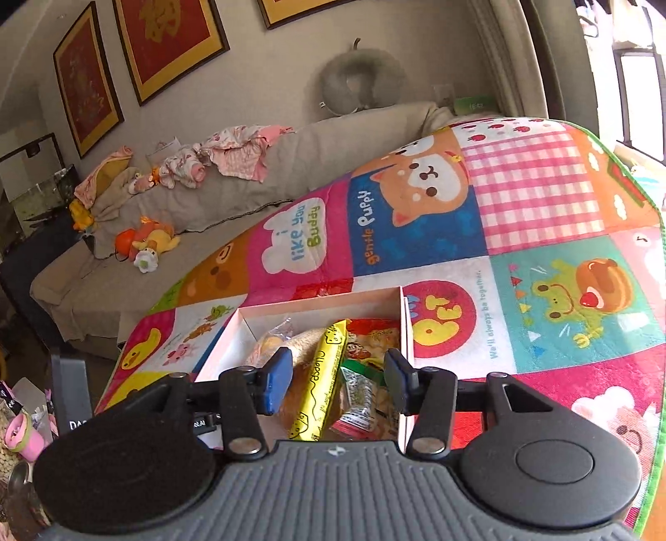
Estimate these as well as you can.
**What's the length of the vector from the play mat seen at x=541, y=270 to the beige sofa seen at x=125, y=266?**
161.4cm

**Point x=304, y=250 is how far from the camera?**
50.2cm

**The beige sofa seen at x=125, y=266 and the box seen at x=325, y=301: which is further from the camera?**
the beige sofa

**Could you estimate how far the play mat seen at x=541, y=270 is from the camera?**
33.7cm

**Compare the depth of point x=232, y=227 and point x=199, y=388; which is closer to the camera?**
point x=199, y=388

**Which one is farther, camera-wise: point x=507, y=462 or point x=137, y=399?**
point x=137, y=399

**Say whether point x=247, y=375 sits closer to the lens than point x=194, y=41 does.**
yes

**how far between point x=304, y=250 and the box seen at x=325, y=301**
18.9cm

